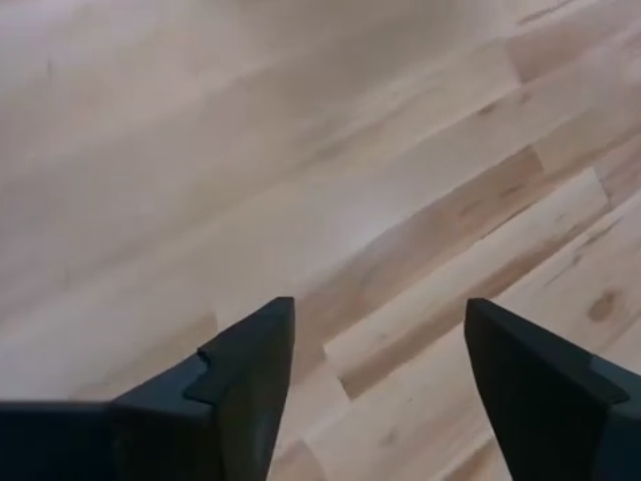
<question>depth of the point at x=110, y=203
In cm, please.</question>
<answer>26.3</answer>
<question>depth of the point at x=596, y=23
In cm, please.</question>
<answer>36.8</answer>
<question>depth of the point at x=333, y=34
In cm, please.</question>
<answer>30.4</answer>
<question>depth of the point at x=195, y=82
In cm, please.</question>
<answer>27.9</answer>
